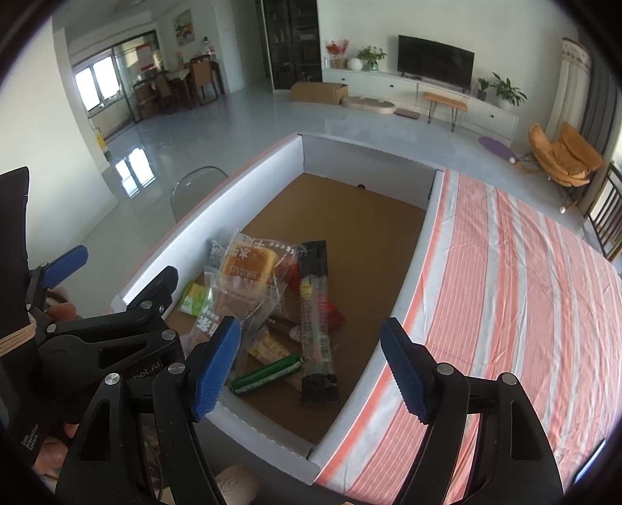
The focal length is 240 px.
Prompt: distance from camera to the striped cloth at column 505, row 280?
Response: 0.323 meters

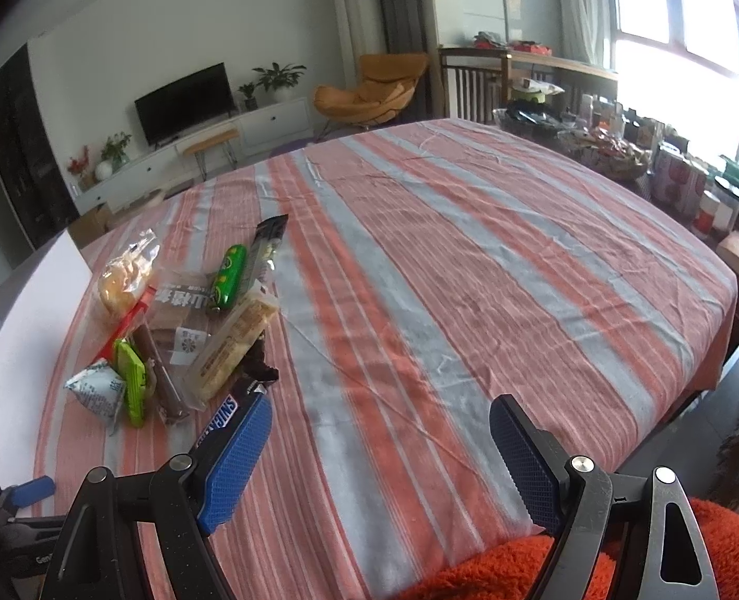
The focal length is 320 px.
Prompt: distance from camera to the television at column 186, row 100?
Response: 2.069 meters

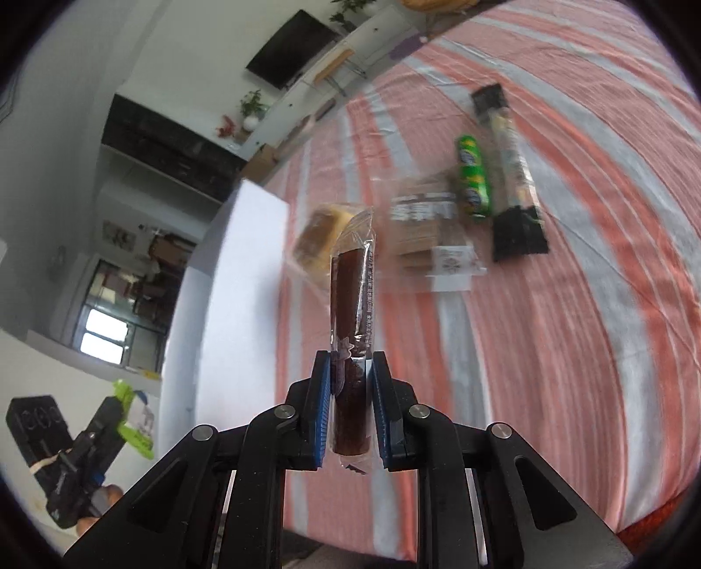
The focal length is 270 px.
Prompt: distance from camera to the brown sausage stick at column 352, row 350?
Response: 0.107 meters

